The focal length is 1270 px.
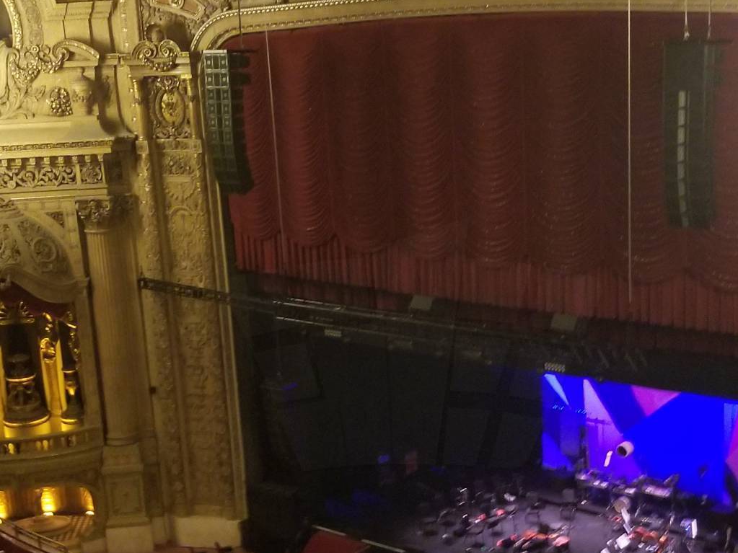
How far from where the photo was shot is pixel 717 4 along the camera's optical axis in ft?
40.9

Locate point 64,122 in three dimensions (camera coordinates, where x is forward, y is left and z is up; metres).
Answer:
(17.19, 4.04, 2.04)

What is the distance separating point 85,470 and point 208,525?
1.90 metres

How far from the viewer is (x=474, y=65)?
48.4ft

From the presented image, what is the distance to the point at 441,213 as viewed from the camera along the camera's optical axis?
15.5 m

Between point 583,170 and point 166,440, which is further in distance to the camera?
point 166,440

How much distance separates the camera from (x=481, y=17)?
48.0ft

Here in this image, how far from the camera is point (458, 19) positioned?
1480 cm

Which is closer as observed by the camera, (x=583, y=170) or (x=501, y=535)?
(x=583, y=170)

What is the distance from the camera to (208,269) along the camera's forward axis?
17.7 m

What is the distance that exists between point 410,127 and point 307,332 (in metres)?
4.08

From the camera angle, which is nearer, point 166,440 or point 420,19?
point 420,19

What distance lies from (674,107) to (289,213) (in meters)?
6.29

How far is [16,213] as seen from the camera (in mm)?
17179

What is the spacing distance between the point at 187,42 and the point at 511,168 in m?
5.11

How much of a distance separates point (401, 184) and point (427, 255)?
963 millimetres

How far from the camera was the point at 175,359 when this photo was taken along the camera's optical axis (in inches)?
707

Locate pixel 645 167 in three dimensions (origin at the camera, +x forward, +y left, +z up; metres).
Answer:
(13.60, -2.96, 1.16)

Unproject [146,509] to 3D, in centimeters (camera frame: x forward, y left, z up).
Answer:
(1793, 315, -330)

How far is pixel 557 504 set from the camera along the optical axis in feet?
56.6

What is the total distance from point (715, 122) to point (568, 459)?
655 cm
